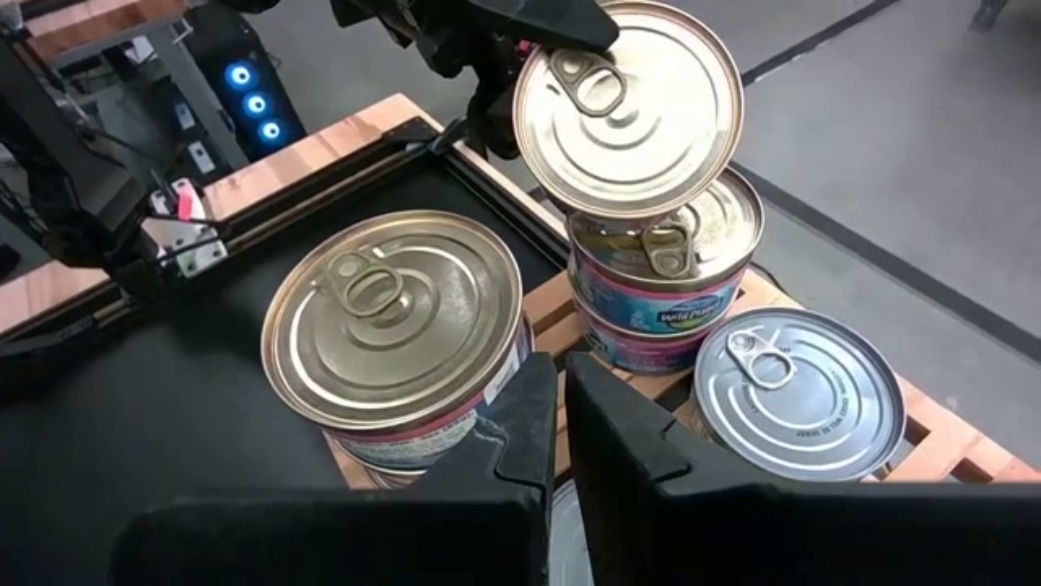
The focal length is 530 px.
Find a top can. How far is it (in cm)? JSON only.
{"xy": [627, 121], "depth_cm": 19.1}
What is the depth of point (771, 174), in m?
1.939
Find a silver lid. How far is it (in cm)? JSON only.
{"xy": [685, 253], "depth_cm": 22.0}
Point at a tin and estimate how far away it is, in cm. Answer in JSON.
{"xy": [659, 274], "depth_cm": 21.7}
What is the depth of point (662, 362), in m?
0.269
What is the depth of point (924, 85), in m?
2.155
